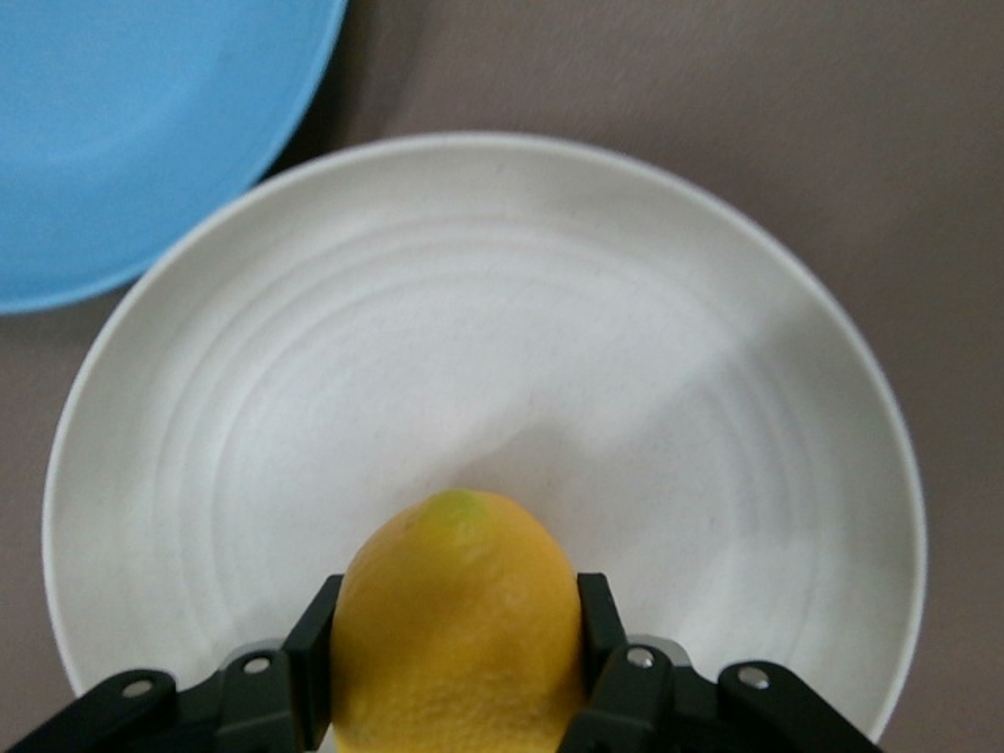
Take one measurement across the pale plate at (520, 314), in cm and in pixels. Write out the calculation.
Real size ≈ 20.4 cm
Opposite edges: (68, 400), (912, 450)
Size in the image = sqrt((912 - 68)^2 + (450 - 400)^2) = 845 px
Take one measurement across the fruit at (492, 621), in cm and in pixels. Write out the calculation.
Real size ≈ 5.2 cm
Opposite edges: (334, 621), (581, 621)
Size in the image = 581 - 334 = 247 px
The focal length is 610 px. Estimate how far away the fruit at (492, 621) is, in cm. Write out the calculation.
Depth = focal length * real size / size in the image = 610 * 5.2 / 247 = 12.8 cm
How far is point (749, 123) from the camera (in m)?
0.16
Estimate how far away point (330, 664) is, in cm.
13.0
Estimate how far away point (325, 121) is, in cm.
16.4
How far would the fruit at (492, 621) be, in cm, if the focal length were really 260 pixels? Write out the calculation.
Depth = focal length * real size / size in the image = 260 * 5.2 / 247 = 5.5 cm
